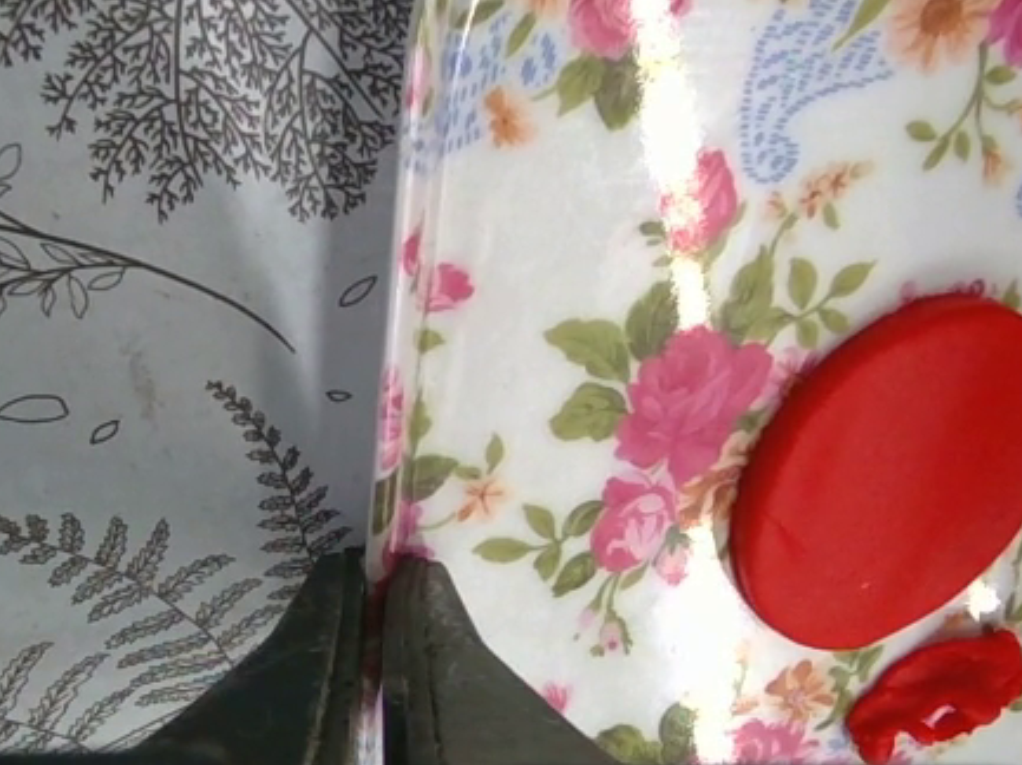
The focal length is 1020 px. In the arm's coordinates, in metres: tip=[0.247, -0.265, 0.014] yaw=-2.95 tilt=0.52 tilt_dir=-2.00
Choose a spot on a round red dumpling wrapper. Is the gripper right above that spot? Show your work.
Round red dumpling wrapper: at (900, 456)
Where the gripper would land: (379, 569)
Gap right in the image ≈ 0.087 m
Gap up in the image ≈ 0.010 m
Image right, in the arm's axes = (cos(yaw), sin(yaw)) = (cos(-2.95), sin(-2.95)) = (-0.982, -0.190)
Image up, in the arm's axes = (-sin(yaw), cos(yaw)) = (0.190, -0.982)
Move = gap right × image right + gap up × image up = 0.087 × (-0.982, -0.190) + 0.010 × (0.190, -0.982) = (-0.084, -0.026) m
Target = tip + move = (0.247, -0.265) + (-0.084, -0.026) = (0.163, -0.291) m
Length of the move = √((-0.084)² + (-0.026)²) = 0.088 m
Lined up (within 0.02 m)? 0.088 ≥ 0.02, so no
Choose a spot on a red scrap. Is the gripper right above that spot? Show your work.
Red scrap: at (942, 692)
Where the gripper would land: (379, 569)
Gap right in the image ≈ 0.114 m
Gap up in the image ≈ -0.048 m
Image right, in the arm's axes = (cos(yaw), sin(yaw)) = (cos(-2.95), sin(-2.95)) = (-0.982, -0.190)
Image up, in the arm's axes = (-sin(yaw), cos(yaw)) = (0.190, -0.982)
Move = gap right × image right + gap up × image up = 0.114 × (-0.982, -0.190) + (-0.048) × (0.190, -0.982) = (-0.121, 0.025) m
Target = tip + move = (0.247, -0.265) + (-0.121, 0.025) = (0.126, -0.240) m
Length of the move = √((-0.121)² + 0.025²) = 0.124 m
Lined up (within 0.02 m)? 0.124 ≥ 0.02, so no
